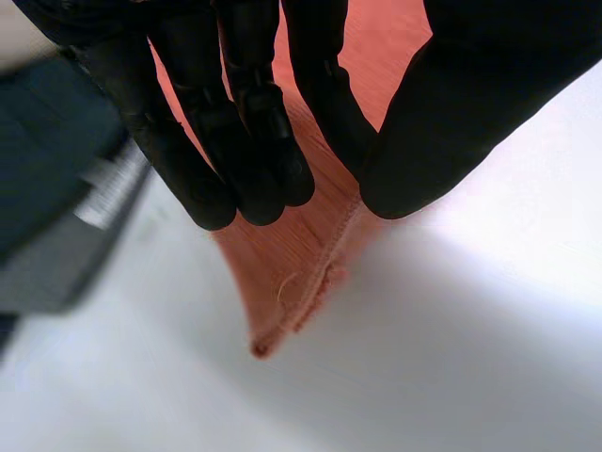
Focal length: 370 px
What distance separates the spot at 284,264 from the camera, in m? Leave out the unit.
0.214

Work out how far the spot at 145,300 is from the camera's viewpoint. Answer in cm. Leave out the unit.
22.6

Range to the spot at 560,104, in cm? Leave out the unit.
20.4

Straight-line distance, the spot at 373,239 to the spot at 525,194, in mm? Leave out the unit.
84

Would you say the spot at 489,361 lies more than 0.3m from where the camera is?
no

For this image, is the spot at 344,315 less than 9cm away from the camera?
no

